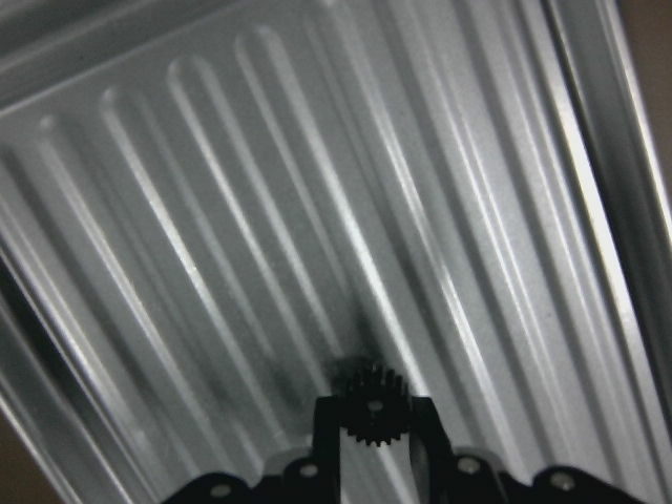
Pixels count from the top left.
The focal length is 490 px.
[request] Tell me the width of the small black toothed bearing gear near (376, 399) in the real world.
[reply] Approx. 0.8 inches
